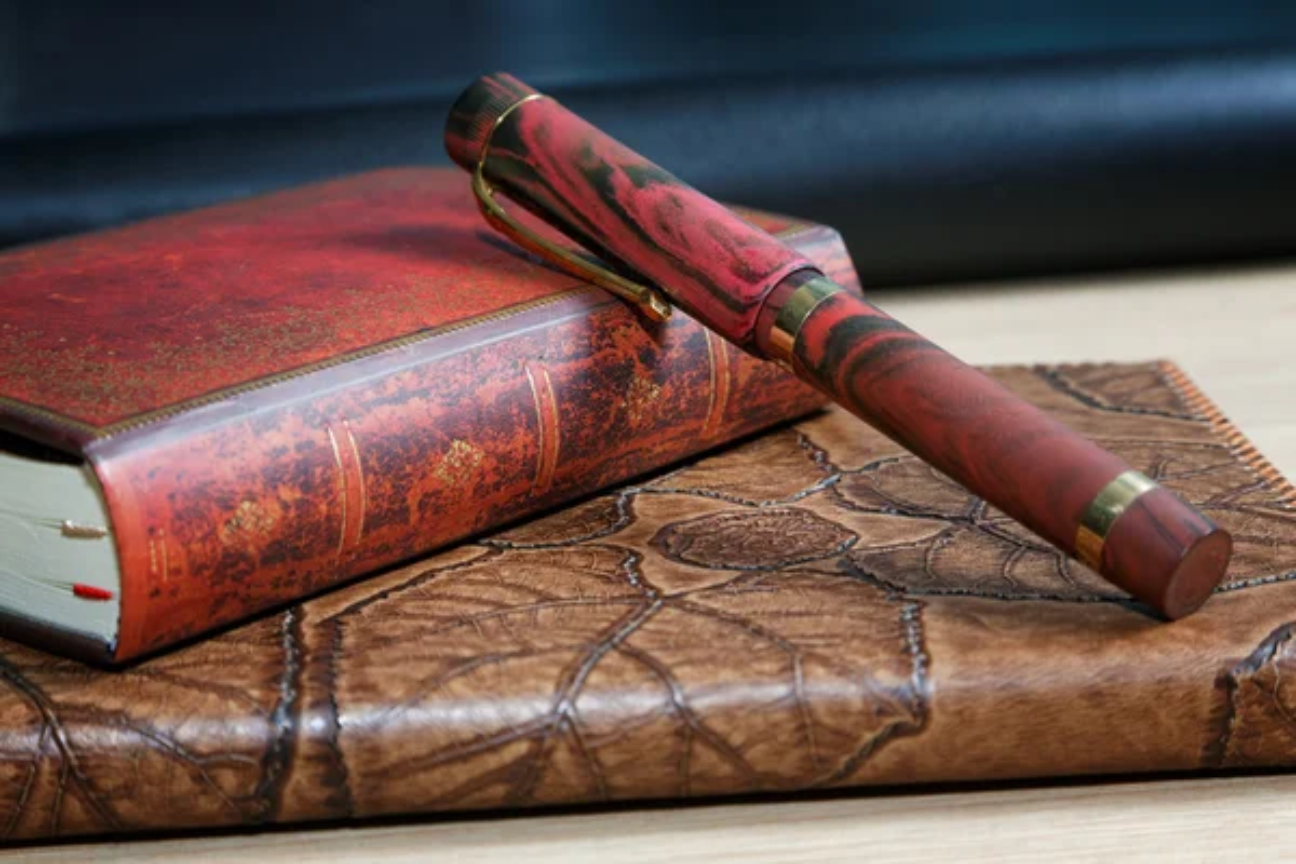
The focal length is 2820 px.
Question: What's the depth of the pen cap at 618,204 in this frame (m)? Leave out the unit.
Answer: 0.430

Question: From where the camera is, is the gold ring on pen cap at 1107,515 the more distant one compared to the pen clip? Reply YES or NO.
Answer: NO

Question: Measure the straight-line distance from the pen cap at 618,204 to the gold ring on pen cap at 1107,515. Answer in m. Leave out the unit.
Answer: 0.101

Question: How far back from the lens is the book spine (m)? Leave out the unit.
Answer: 0.401

